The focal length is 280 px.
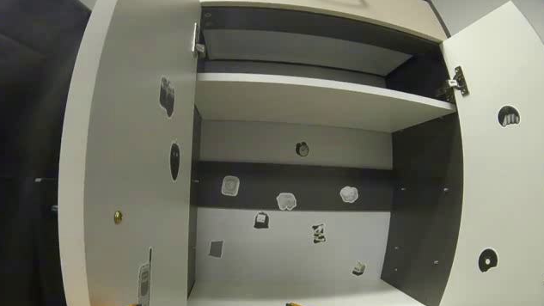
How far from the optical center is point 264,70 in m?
0.628

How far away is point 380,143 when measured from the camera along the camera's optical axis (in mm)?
621

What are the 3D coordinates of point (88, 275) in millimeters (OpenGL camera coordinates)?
(-80, -62, -91)

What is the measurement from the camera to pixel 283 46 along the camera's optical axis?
556 mm

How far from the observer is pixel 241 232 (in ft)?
1.800

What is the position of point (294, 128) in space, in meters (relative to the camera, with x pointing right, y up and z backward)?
(0.049, 0.060, -0.591)

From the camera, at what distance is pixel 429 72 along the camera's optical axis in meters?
0.491

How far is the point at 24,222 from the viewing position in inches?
16.20

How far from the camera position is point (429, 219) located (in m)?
0.470

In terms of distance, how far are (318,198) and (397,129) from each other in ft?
0.858

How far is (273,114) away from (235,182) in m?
0.176

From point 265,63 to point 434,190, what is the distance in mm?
482

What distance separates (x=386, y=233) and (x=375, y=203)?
9.1 centimetres

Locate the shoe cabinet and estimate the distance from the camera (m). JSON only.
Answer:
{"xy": [314, 102], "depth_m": 0.446}

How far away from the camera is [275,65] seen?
63.3 centimetres
